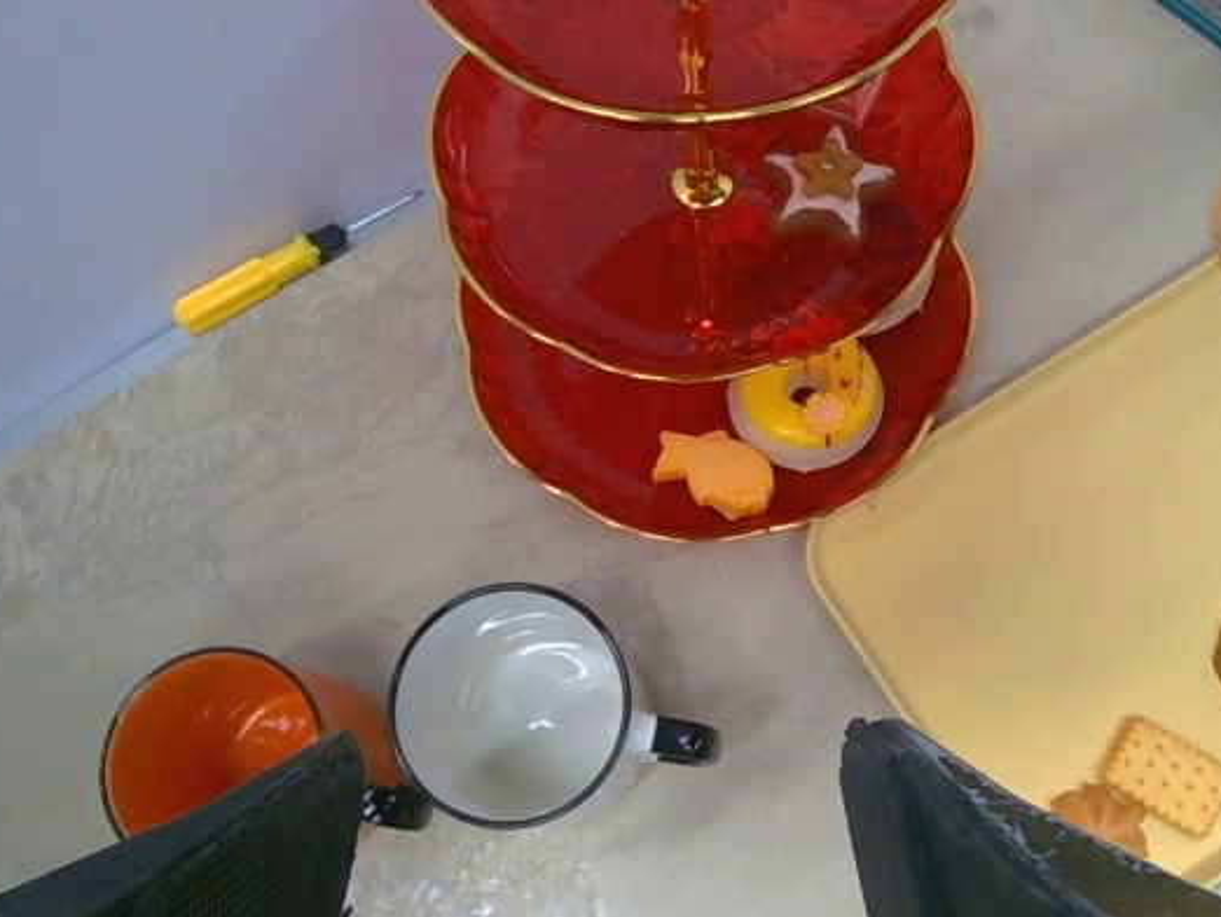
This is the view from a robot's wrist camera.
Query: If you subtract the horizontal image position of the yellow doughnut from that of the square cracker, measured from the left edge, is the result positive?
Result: Yes.
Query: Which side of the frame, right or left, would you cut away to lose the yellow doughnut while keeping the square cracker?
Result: Left.
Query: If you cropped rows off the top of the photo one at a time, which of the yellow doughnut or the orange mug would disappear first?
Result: The yellow doughnut.
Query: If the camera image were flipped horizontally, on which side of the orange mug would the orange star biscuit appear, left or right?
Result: Left.
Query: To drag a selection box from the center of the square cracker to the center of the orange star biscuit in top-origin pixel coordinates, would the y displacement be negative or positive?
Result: Negative.
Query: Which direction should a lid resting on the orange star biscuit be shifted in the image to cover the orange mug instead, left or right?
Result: Left.
